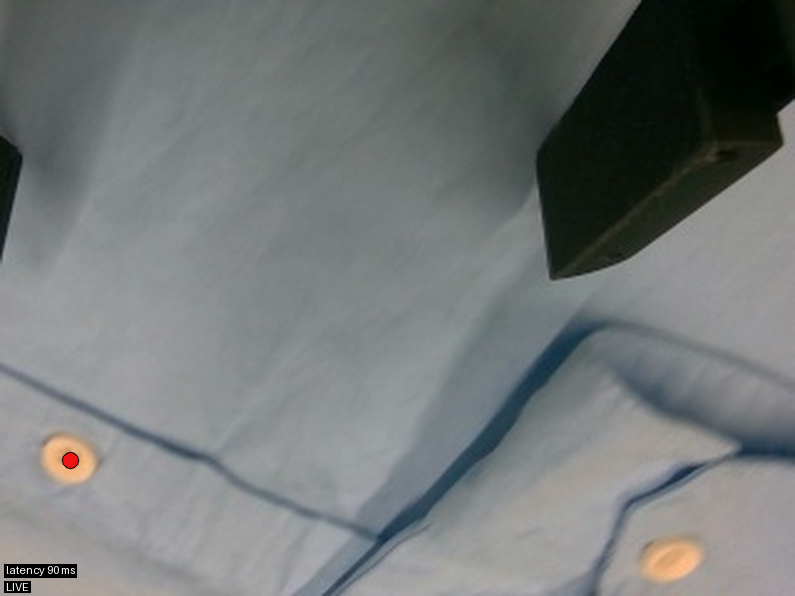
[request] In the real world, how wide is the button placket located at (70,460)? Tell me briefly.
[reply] Best guess: 2.3 centimeters.
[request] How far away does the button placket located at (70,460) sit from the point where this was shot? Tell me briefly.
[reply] Estimated at 21.8 centimeters.
